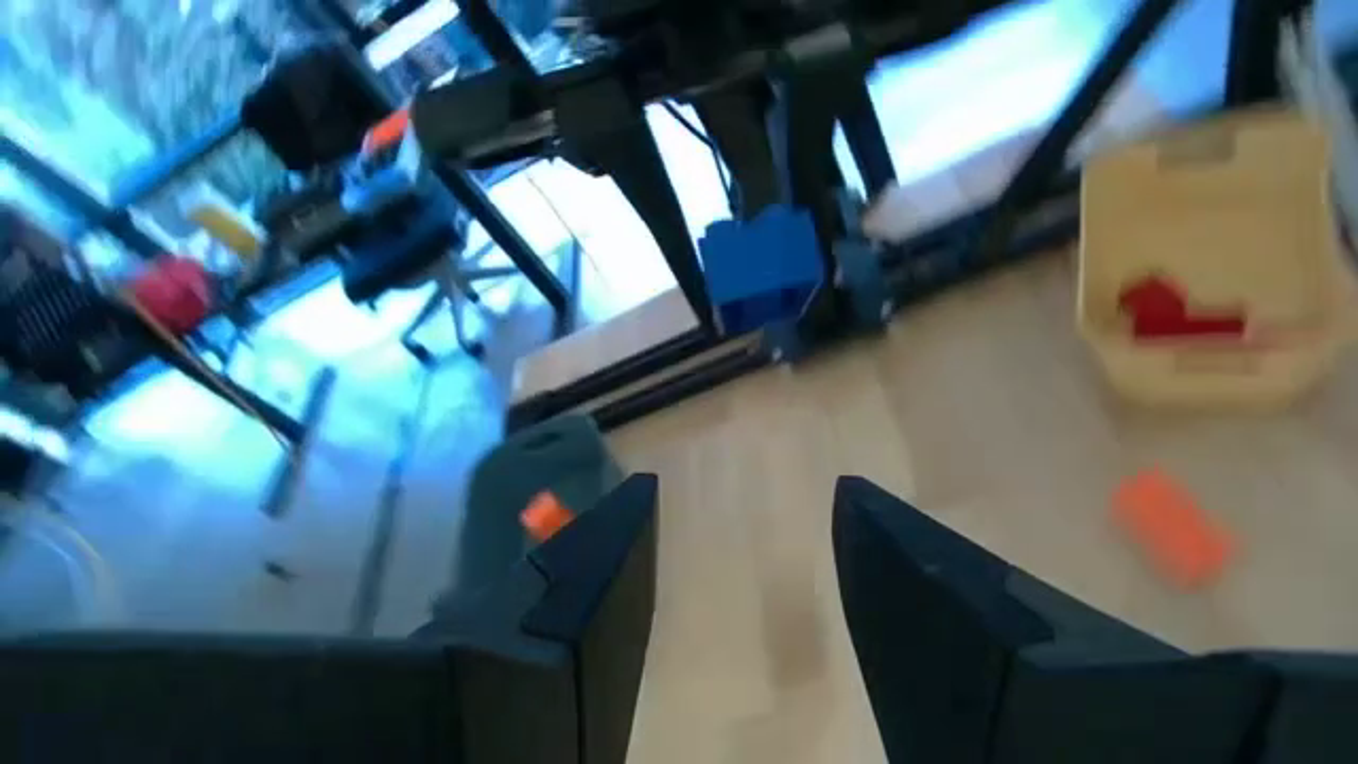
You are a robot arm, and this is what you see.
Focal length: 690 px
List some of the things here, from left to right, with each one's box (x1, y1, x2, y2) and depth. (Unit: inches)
- office chair: [0, 204, 138, 556], 80.2 in
- red object: [129, 255, 212, 335], 83.9 in
- office chair: [242, 40, 516, 365], 75.6 in
- orange block: [361, 108, 410, 155], 80.6 in
- dark green container: [437, 414, 624, 609], 27.2 in
- beige plastic bin: [1078, 110, 1356, 407], 20.3 in
- orange block: [1114, 469, 1235, 588], 16.5 in
- red object: [1118, 276, 1246, 340], 19.6 in

